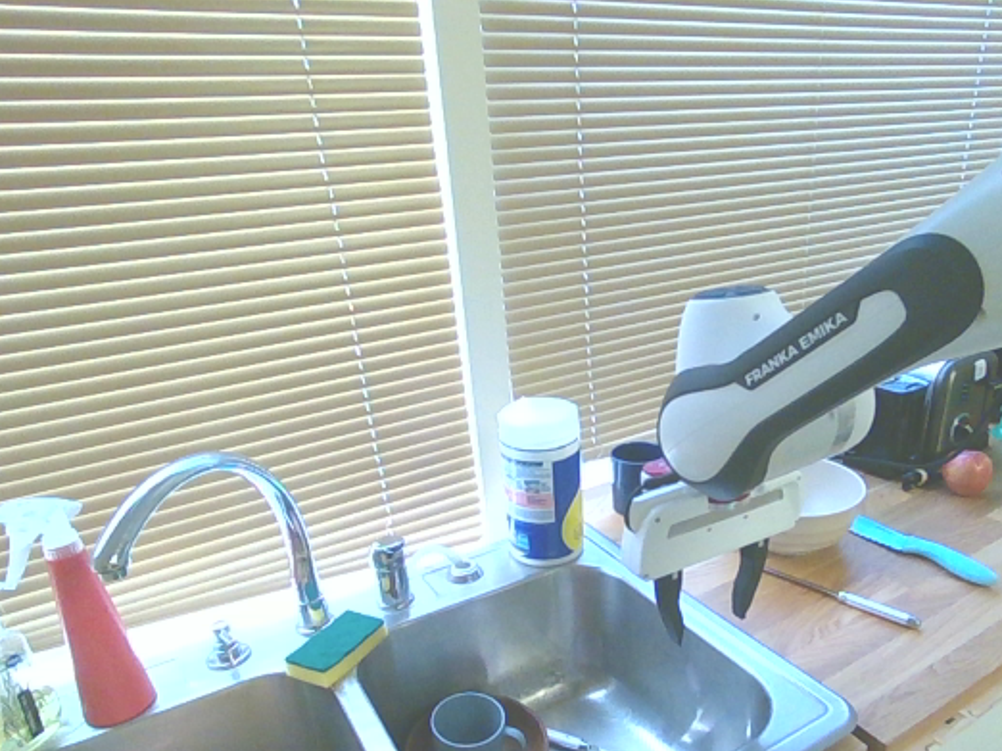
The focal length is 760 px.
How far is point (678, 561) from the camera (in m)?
0.707
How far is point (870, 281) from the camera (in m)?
0.428
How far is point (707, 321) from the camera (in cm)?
62.4
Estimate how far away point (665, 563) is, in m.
0.699
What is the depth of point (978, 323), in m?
0.406
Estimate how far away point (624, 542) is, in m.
0.701
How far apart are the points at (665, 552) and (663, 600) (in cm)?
7.8
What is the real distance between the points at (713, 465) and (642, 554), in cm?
17.3
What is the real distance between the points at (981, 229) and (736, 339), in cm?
23.6
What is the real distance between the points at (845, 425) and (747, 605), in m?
0.285
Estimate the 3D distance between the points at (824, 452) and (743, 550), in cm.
22.1
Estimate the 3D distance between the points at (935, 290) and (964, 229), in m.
0.036
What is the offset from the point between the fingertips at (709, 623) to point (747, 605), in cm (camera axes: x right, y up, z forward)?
4.1, 1.7, 0.4
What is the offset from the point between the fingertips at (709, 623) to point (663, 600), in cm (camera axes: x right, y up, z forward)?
-5.3, 3.1, -3.8
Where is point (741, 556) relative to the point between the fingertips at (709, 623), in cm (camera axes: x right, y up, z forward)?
3.2, 7.1, -1.0
